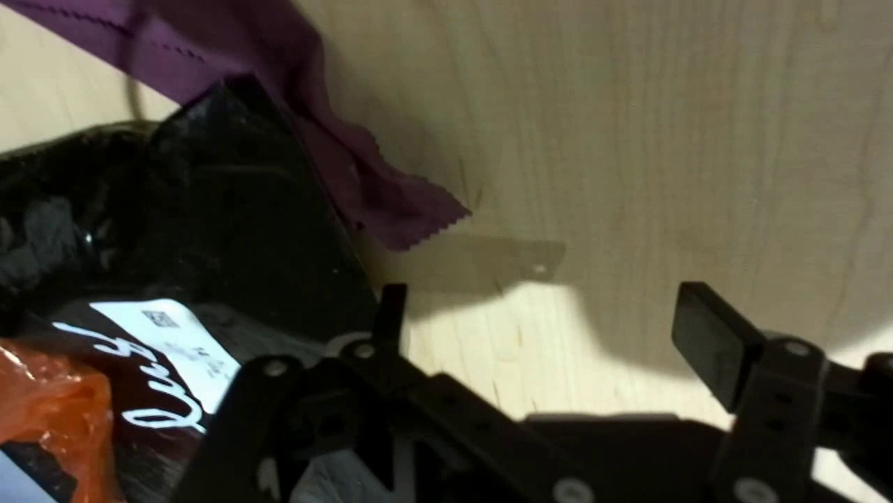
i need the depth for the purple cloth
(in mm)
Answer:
173 mm
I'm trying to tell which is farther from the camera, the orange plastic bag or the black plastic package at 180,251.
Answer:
The orange plastic bag
